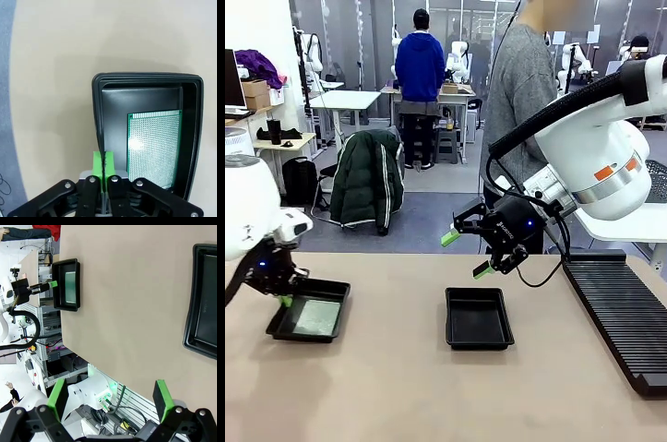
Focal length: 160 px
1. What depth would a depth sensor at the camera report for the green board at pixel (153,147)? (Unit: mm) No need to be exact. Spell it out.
One hundred seventy-seven millimetres
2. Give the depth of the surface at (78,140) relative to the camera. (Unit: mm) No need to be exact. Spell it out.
Two hundred four millimetres
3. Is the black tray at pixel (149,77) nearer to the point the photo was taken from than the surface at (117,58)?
Yes
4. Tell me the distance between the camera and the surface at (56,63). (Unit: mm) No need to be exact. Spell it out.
One hundred ninety millimetres
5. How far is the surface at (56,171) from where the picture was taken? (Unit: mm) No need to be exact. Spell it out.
Two hundred eight millimetres
